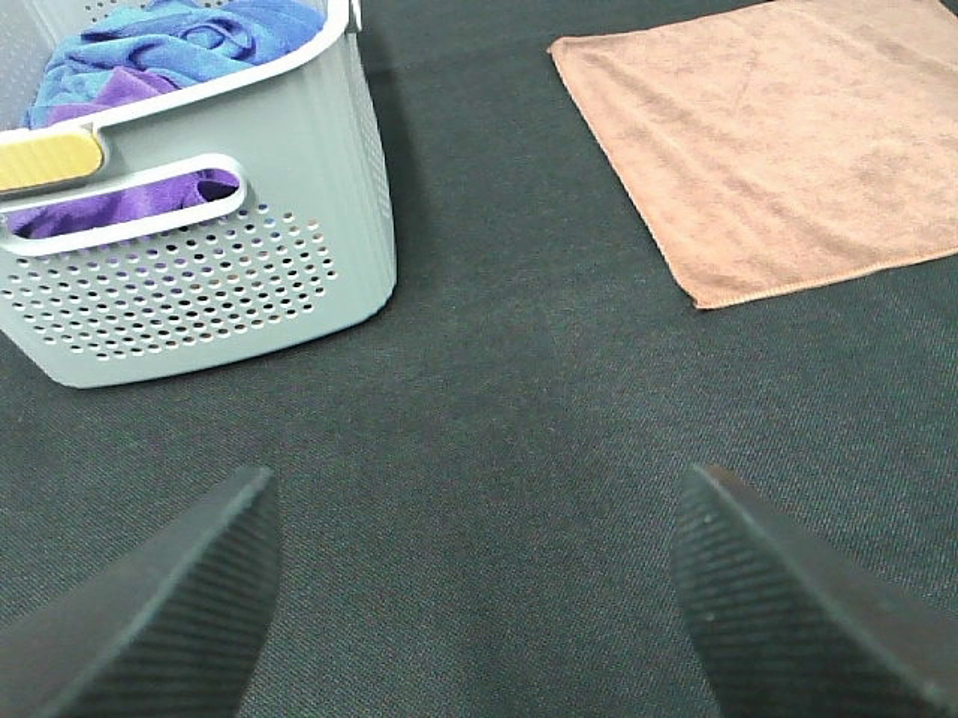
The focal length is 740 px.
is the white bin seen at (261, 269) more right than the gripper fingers no
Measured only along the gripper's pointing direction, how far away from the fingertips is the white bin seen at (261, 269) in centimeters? Roughly 30.1 cm ahead of the tips.
